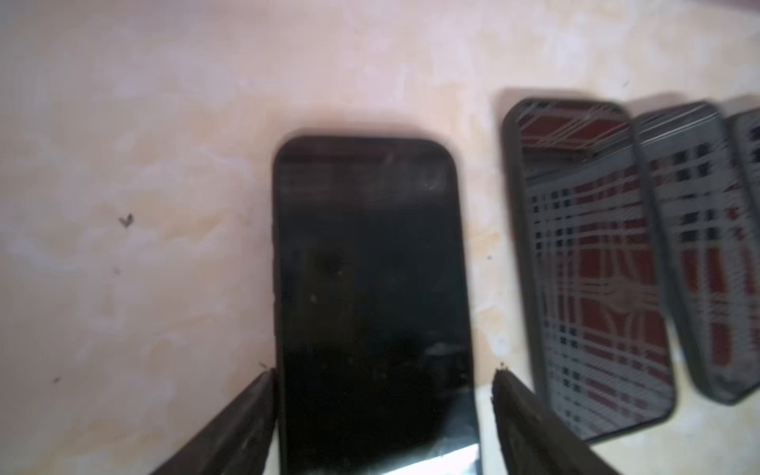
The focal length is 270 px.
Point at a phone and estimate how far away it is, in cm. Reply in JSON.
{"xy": [373, 310], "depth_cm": 10.2}
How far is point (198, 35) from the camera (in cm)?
10.9
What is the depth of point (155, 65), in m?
0.104
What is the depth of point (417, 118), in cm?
12.7
